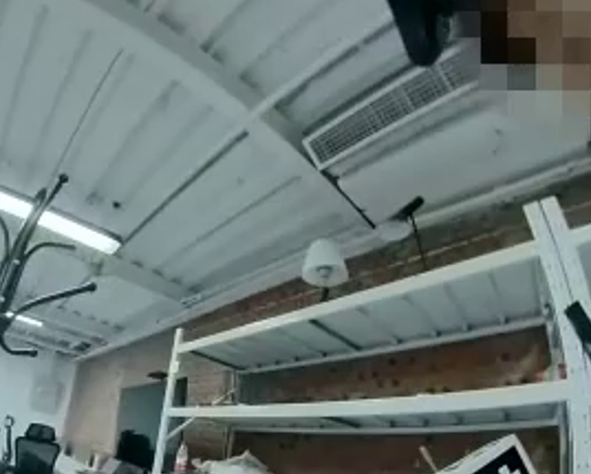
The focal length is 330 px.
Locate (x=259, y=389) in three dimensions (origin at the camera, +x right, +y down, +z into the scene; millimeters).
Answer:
(-210, 1059, 2214)

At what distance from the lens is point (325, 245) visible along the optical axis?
1.69m

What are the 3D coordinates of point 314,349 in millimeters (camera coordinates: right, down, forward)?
(131, 633, 1918)

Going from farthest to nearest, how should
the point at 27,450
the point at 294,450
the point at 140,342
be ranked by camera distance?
the point at 140,342 > the point at 27,450 > the point at 294,450

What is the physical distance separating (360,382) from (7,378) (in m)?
5.05

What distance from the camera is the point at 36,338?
407.7 cm

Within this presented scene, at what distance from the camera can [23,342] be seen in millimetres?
3904

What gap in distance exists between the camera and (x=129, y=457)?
217.7 centimetres

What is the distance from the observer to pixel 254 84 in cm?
177.7

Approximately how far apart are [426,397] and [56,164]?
97.03 inches

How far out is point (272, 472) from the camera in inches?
70.18

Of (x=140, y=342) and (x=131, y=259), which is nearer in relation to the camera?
(x=131, y=259)

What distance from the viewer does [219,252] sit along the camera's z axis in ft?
9.69

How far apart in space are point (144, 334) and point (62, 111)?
2.86 meters

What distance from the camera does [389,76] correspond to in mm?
1780

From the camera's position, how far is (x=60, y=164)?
1966mm

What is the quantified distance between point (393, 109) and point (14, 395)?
18.516 ft

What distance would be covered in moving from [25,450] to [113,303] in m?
2.14

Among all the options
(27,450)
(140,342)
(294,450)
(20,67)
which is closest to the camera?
(20,67)

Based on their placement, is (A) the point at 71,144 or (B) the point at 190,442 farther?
(B) the point at 190,442

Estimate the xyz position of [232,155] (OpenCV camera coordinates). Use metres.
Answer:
(-0.366, -0.514, 2.139)

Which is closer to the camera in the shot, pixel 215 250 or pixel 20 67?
pixel 20 67

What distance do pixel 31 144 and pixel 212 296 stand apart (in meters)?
1.98
